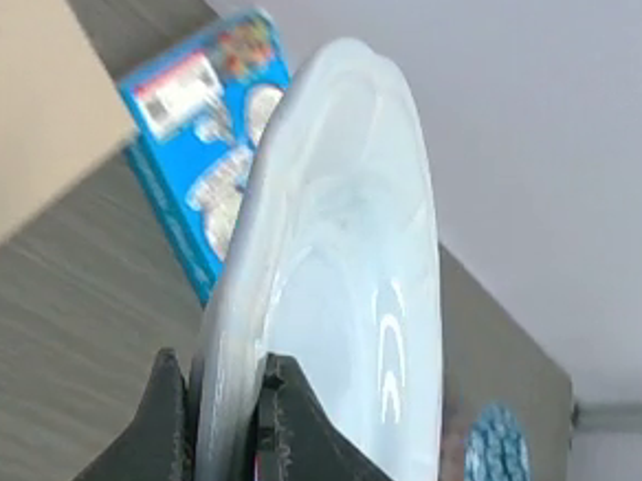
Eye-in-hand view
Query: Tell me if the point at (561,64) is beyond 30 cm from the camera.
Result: Yes.
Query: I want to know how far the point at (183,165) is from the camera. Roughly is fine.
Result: Its depth is about 47 cm.
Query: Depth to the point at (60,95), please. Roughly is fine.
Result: Approximately 41 cm.
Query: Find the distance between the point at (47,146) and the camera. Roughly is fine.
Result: The depth is 40 cm.
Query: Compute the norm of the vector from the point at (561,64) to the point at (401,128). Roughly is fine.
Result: That's roughly 39 cm.
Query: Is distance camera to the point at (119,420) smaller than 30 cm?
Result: No.
